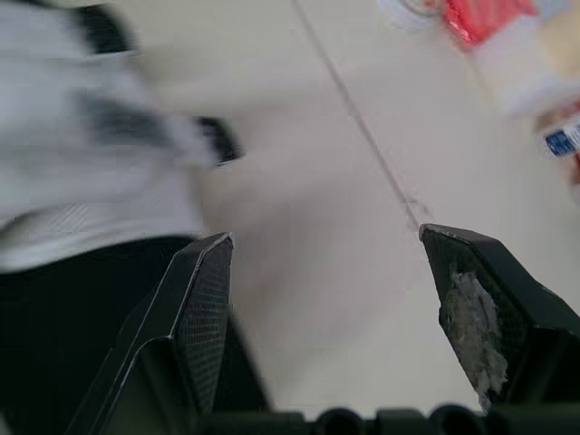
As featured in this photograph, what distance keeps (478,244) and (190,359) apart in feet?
0.209

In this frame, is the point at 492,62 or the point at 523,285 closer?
the point at 523,285

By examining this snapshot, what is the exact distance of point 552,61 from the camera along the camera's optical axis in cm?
34.1

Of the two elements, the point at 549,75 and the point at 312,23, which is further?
the point at 549,75

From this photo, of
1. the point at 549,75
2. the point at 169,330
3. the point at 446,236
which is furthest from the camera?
the point at 549,75

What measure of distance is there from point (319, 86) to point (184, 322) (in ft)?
0.755

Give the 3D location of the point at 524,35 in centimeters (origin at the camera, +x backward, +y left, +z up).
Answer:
(-35.1, -23.4, 18.6)

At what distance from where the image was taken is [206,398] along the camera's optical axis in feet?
0.230

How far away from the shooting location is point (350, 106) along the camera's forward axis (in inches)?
10.62

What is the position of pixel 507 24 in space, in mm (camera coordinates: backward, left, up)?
(-367, -227, 205)

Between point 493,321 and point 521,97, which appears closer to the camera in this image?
point 493,321

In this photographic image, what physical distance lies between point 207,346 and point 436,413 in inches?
1.75

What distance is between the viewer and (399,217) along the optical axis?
26.0 centimetres

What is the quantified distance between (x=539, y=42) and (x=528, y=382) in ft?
1.325

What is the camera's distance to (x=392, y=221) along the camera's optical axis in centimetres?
25.5

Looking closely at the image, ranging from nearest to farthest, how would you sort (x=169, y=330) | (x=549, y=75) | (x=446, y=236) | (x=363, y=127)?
1. (x=169, y=330)
2. (x=446, y=236)
3. (x=363, y=127)
4. (x=549, y=75)

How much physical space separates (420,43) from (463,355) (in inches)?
14.27

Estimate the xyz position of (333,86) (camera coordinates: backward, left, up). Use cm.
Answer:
(-26.6, -3.1, 10.1)

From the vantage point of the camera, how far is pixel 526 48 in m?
0.347

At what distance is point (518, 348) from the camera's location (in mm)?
61

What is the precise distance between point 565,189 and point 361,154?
34.2 centimetres

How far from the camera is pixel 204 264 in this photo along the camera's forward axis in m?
0.077

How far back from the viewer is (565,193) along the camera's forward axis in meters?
0.438
